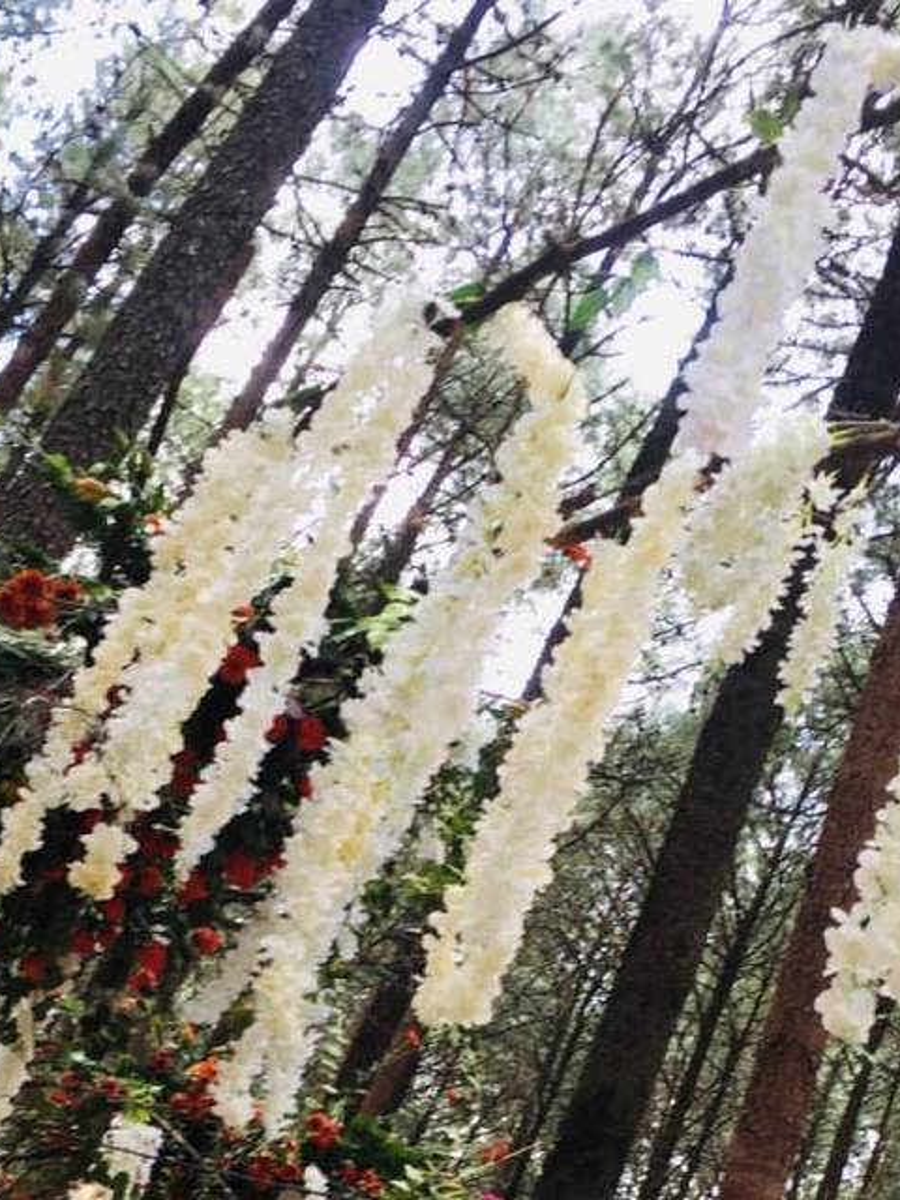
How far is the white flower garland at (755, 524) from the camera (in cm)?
128.6
